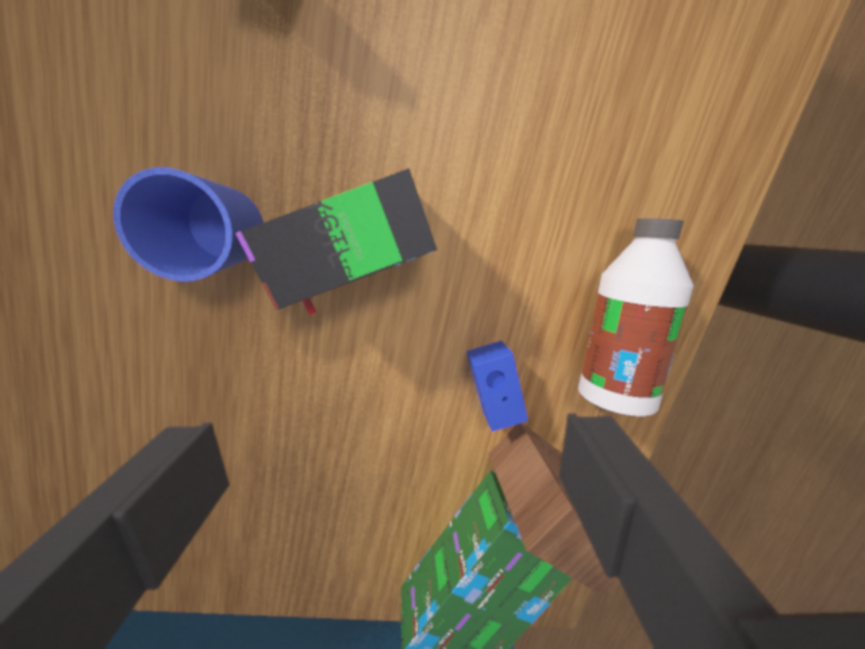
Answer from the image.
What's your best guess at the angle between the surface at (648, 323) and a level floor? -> 22°
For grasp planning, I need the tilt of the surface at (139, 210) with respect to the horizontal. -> 87°
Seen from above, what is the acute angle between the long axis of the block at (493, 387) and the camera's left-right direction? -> 74°
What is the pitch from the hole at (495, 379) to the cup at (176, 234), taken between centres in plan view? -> 0.23 m
